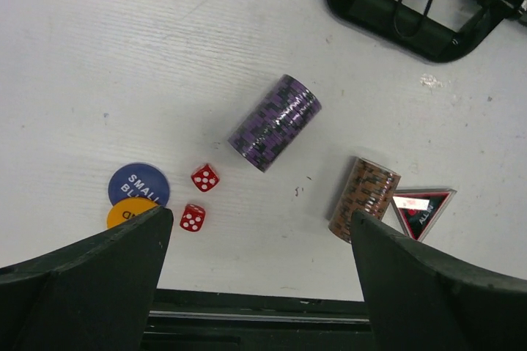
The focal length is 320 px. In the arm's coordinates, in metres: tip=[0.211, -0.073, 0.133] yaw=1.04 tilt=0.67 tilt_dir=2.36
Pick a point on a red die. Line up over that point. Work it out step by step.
Red die: pixel (206, 179)
Spot straight below the gripper: (237, 164)
Error right in the picture ≈ -0.026 m
Error up in the picture ≈ -0.008 m
Picture right, in the arm's axes = (cos(yaw), sin(yaw)) = (cos(1.04), sin(1.04)) = (0.506, 0.862)
Picture up, in the arm's axes = (-sin(yaw), cos(yaw)) = (-0.862, 0.506)
Move = error right * picture right + error up * picture up = -0.026 * (0.506, 0.862) + (-0.008) * (-0.862, 0.506) = (-0.006, -0.026) m
New position = tip + move = (0.211, -0.073) + (-0.006, -0.026) = (0.205, -0.099) m
Length of the move = sqrt((-0.006)^2 + (-0.026)^2) = 0.027 m
Lined up already (within 0.02 m)? 0.027 >= 0.02, so no
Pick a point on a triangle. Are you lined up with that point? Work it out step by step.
Triangle: pixel (417, 220)
Spot straight below the gripper: (237, 164)
Error right in the picture ≈ 0.172 m
Error up in the picture ≈ -0.059 m
Picture right, in the arm's axes = (cos(yaw), sin(yaw)) = (cos(1.04), sin(1.04)) = (0.506, 0.862)
Picture up, in the arm's axes = (-sin(yaw), cos(yaw)) = (-0.862, 0.506)
Move = error right * picture right + error up * picture up = 0.172 * (0.506, 0.862) + (-0.059) * (-0.862, 0.506) = (0.138, 0.118) m
New position = tip + move = (0.211, -0.073) + (0.138, 0.118) = (0.349, 0.045) m
Length of the move = sqrt(0.138^2 + 0.118^2) = 0.182 m
Lined up (within 0.02 m)? 0.182 >= 0.02, so no
